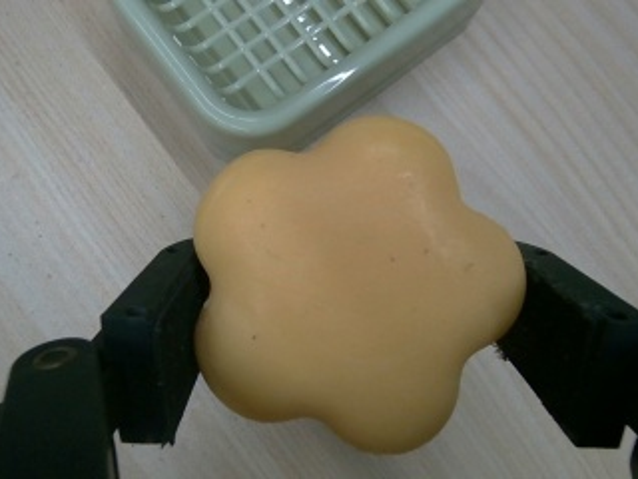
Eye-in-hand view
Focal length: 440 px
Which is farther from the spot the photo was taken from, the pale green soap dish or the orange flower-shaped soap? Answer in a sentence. I think the pale green soap dish.
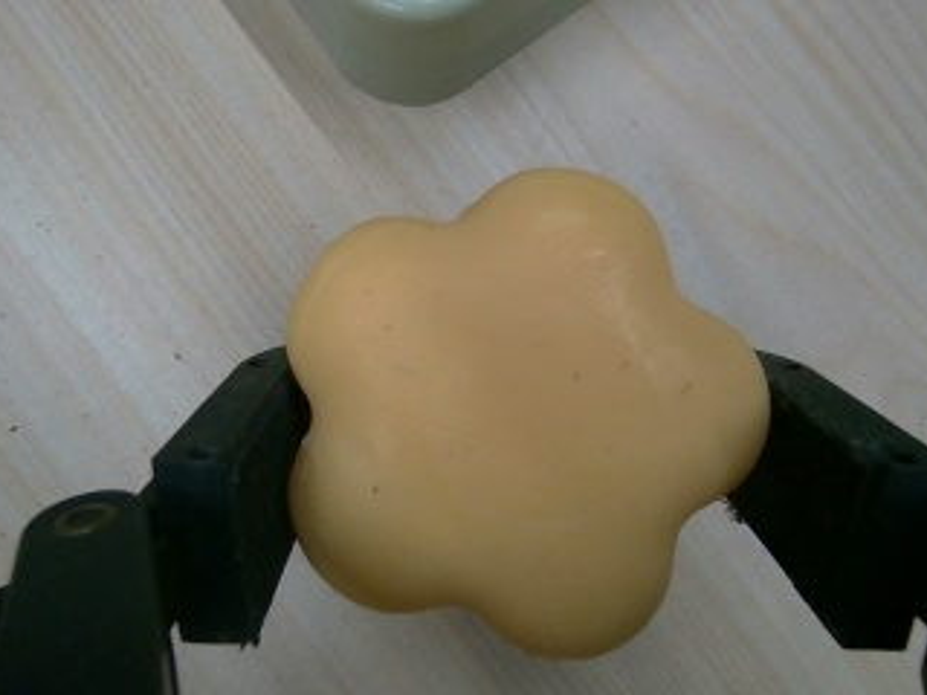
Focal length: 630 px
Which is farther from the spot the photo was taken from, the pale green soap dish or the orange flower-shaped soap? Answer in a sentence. I think the pale green soap dish.
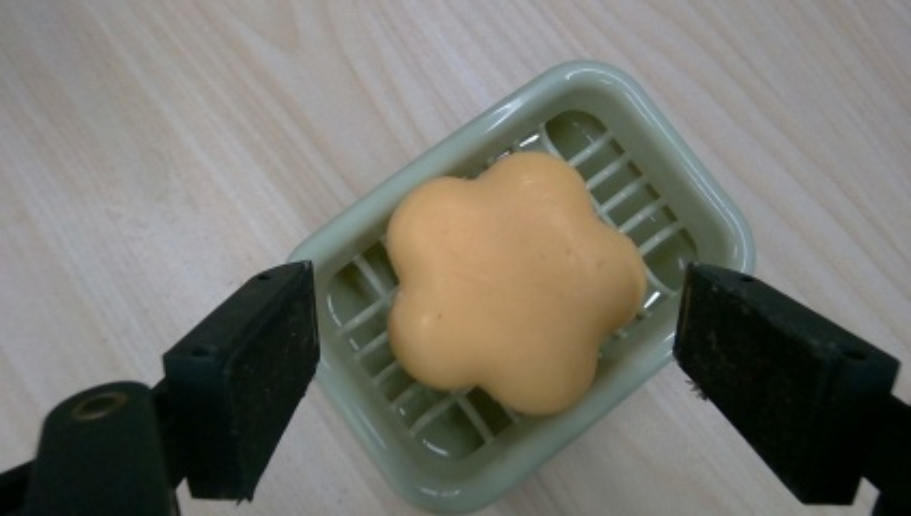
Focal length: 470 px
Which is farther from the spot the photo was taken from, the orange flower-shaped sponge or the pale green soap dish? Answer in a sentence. I think the pale green soap dish.
